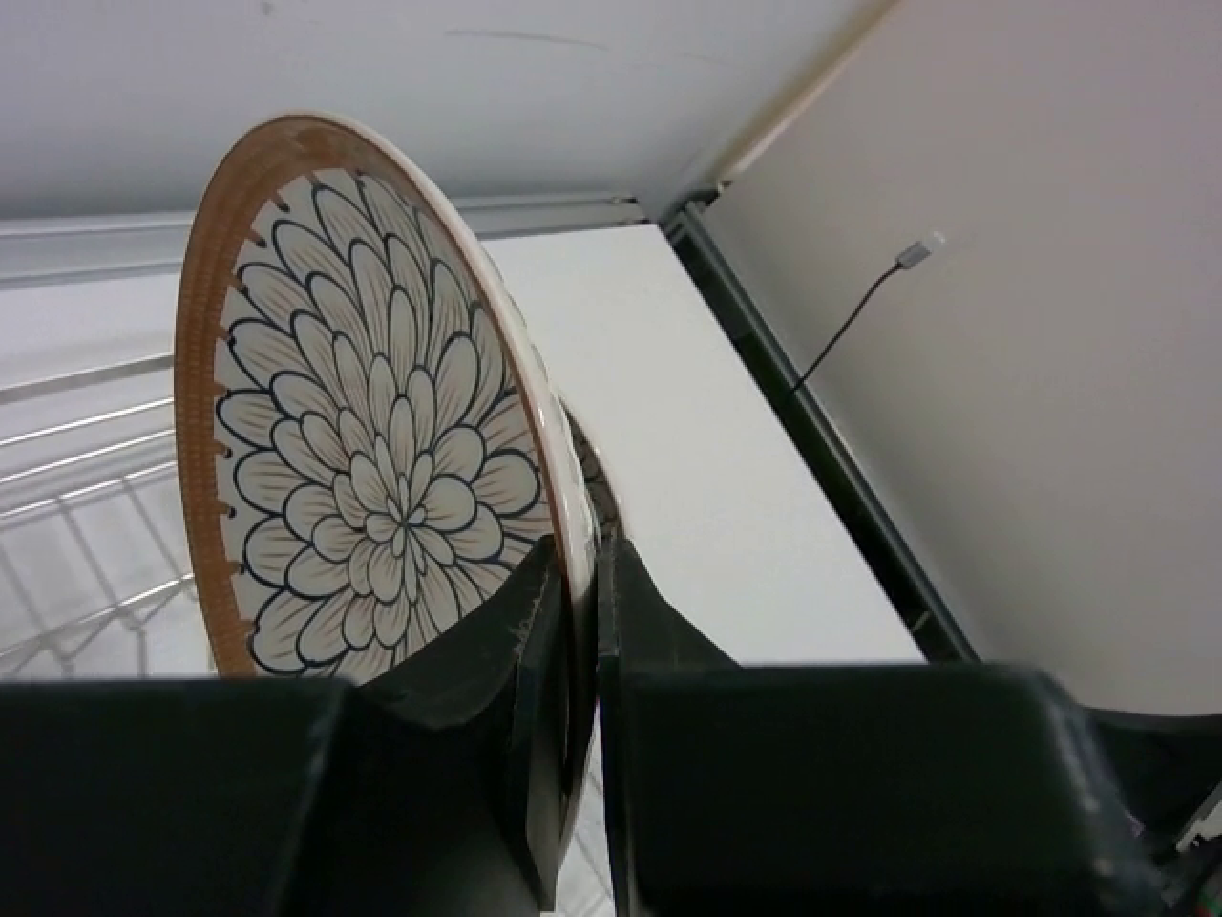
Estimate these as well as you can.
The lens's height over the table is 443 mm.
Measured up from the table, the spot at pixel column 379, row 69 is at 107 mm.
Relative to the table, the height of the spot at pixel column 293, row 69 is 100 mm.
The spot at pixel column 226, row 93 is 78 mm above the table.
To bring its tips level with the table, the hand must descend 328 mm.
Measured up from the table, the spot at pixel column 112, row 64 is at 93 mm.
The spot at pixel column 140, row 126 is 50 mm above the table.
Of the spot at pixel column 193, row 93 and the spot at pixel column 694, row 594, the spot at pixel column 193, row 93 is higher.
